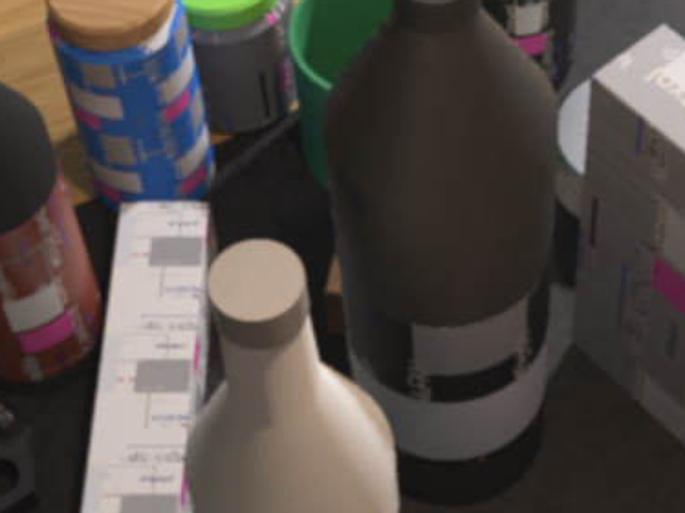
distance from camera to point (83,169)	99 centimeters
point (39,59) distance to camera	103 centimeters
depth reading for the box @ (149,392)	86 centimeters
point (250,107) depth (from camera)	97 centimeters
